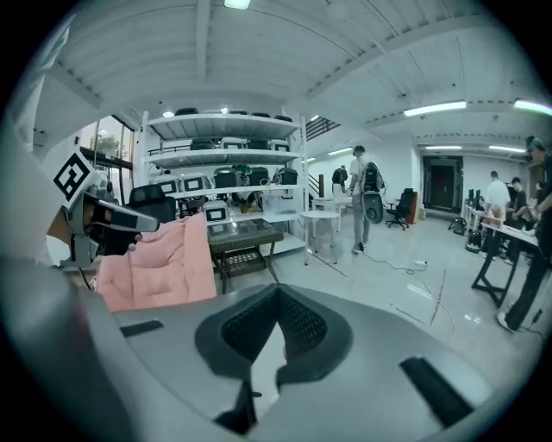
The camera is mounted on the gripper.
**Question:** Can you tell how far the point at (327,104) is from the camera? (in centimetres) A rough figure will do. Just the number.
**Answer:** 227

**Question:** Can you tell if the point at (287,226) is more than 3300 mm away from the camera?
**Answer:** No.

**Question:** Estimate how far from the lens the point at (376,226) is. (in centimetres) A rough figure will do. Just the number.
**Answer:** 319

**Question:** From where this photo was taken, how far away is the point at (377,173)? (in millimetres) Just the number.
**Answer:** 1553

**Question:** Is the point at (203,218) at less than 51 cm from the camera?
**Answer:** No.

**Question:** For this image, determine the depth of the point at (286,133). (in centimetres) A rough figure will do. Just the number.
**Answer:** 184

